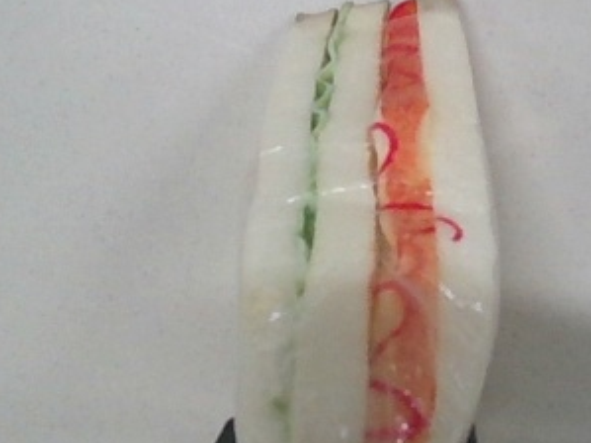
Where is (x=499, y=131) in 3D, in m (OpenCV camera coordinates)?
(0.058, -0.026, 0.214)

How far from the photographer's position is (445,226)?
137 mm

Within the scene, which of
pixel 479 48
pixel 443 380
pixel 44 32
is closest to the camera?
pixel 443 380

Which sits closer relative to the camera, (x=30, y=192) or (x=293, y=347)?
(x=293, y=347)

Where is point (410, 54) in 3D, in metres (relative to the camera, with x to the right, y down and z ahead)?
(0.026, -0.037, 0.170)

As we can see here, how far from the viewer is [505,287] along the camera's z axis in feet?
0.71

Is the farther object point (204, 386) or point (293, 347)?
point (204, 386)

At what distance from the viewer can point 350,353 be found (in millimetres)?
130

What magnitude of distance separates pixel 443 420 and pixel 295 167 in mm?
58

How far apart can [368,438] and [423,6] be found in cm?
10.9

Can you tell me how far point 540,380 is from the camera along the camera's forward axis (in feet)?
0.71

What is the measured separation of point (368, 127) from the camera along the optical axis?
0.510 feet

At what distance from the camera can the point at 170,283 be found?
23.4 centimetres

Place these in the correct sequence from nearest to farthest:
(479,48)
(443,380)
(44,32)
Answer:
(443,380), (479,48), (44,32)

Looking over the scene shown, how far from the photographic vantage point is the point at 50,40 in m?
0.23

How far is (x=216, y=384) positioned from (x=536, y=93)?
127 millimetres

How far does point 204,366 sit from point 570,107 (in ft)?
0.43

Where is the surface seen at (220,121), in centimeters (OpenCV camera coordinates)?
(-2.1, -2.9, 22.8)

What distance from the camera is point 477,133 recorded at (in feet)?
0.50

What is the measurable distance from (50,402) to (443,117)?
156 mm

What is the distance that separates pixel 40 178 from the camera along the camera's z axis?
23.8 centimetres

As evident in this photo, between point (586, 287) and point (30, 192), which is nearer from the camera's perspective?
point (586, 287)

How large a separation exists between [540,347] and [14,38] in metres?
0.18
